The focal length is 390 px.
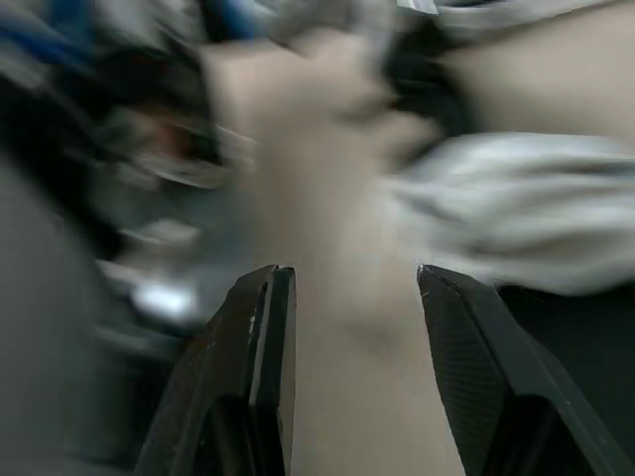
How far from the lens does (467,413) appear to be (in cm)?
6.9

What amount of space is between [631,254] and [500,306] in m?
0.135

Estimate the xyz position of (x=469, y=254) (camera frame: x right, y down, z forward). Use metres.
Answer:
(0.072, 0.005, 0.184)

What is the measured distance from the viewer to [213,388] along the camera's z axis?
0.057m

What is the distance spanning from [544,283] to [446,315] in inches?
4.59

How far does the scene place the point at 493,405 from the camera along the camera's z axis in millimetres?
60

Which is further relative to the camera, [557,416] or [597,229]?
[597,229]

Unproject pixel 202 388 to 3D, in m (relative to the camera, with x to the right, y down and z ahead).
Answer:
(-0.017, 0.022, 0.058)

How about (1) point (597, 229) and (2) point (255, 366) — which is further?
(1) point (597, 229)

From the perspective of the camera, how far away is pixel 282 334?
66 mm

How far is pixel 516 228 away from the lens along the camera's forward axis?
178 millimetres

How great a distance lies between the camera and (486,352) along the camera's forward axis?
0.063 metres

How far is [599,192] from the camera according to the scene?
17.3 cm

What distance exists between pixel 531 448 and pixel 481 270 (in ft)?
0.432

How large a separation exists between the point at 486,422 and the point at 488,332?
1.4 centimetres

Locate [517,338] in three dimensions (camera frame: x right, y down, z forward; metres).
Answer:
(0.033, 0.016, 0.064)

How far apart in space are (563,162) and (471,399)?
0.533 feet

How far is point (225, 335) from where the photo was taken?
0.213ft

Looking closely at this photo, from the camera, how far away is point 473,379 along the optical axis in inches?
2.63

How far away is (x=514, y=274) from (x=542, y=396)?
0.134 m
